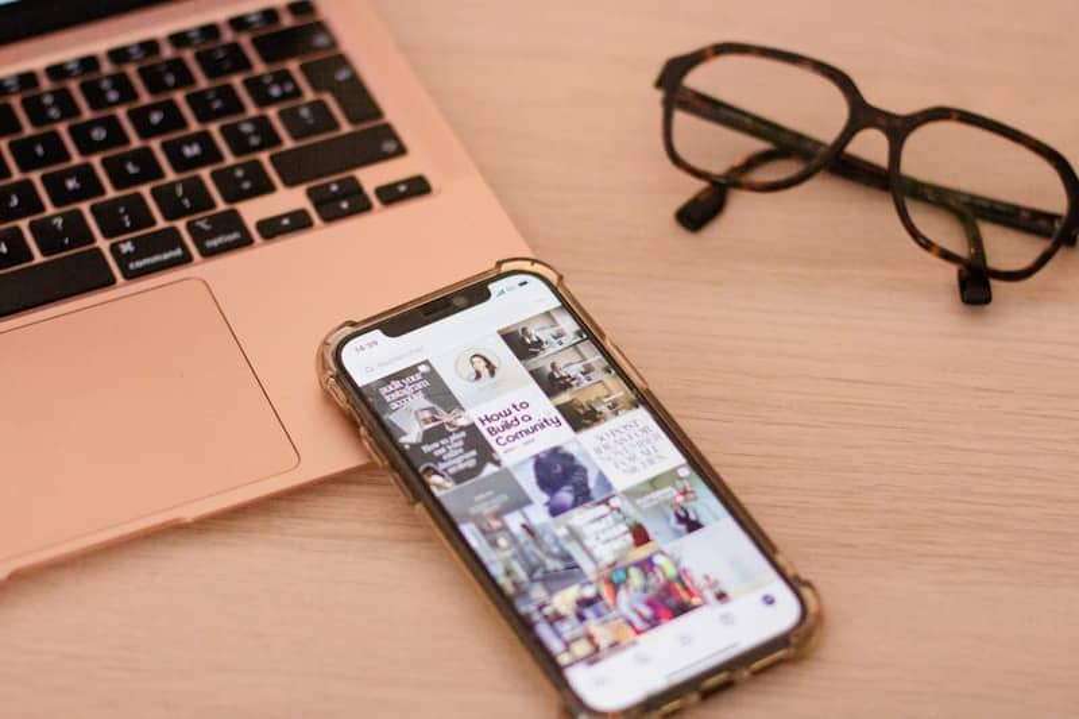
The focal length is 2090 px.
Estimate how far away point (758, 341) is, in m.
0.561
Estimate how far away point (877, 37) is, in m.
0.656
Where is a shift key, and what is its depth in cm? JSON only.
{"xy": [337, 154], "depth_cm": 58.5}
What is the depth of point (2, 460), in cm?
51.8
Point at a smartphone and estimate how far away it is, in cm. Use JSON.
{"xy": [569, 494], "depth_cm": 50.8}
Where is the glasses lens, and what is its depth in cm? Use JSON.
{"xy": [754, 115], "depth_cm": 61.8}
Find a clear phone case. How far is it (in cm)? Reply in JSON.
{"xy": [479, 573], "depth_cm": 49.5}
